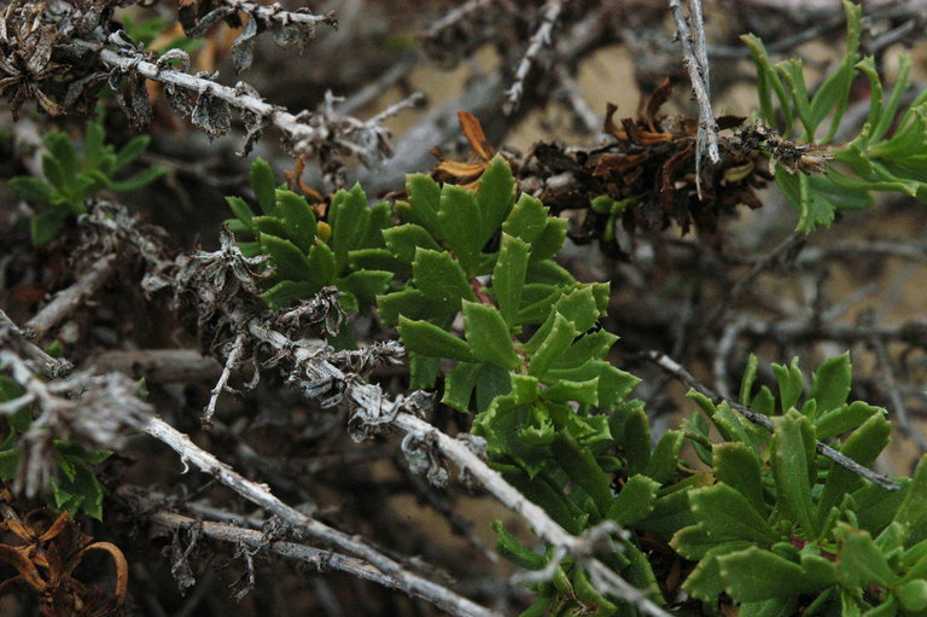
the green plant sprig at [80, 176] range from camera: 307 millimeters
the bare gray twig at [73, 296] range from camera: 302 millimeters
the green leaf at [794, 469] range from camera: 232 millimeters
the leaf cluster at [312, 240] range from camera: 263 millimeters
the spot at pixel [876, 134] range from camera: 270 millimeters
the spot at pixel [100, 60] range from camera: 263 millimeters
